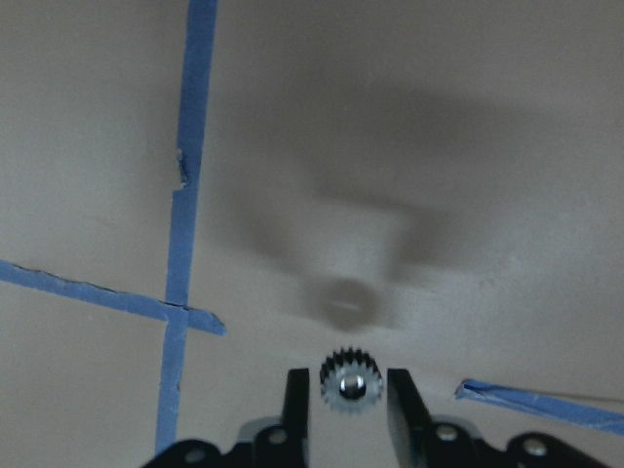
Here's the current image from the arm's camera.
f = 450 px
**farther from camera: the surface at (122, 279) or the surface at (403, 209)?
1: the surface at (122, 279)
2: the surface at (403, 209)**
1

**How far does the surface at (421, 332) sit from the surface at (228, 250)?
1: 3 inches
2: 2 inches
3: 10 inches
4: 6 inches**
1

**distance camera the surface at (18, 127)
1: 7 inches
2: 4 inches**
1

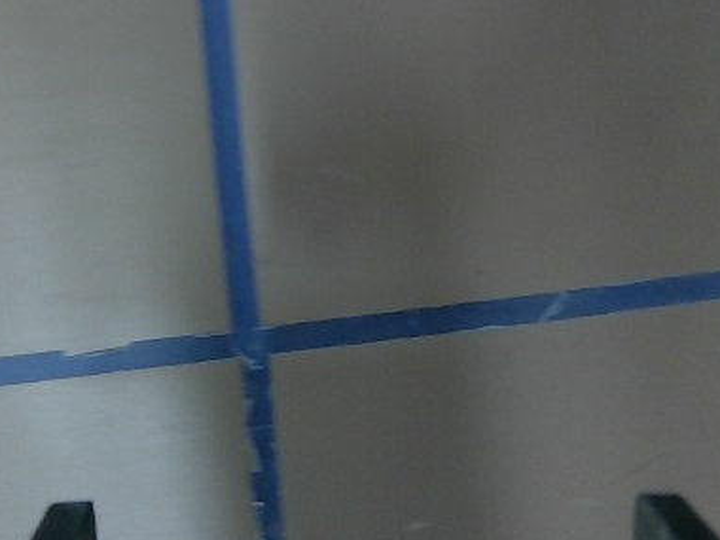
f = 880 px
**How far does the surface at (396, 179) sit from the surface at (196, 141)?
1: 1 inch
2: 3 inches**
2

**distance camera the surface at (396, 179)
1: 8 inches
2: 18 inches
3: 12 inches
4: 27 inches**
3

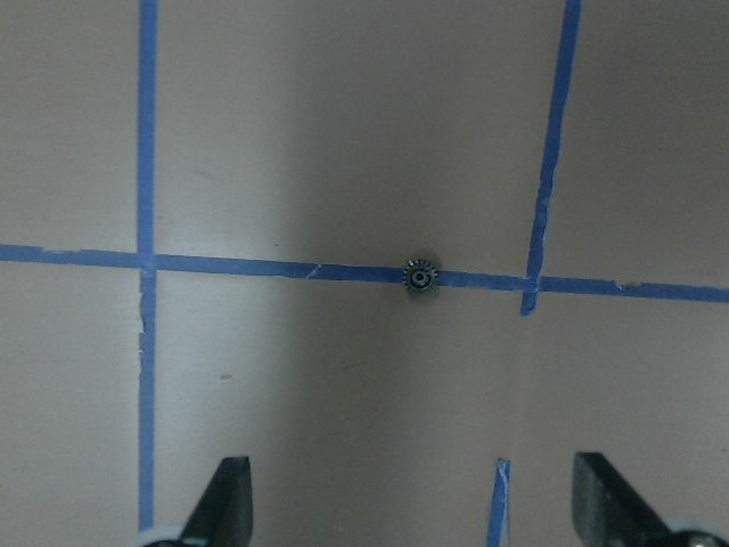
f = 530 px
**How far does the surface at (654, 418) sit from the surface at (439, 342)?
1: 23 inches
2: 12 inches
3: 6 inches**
3

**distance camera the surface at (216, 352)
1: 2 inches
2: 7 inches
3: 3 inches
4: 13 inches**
4

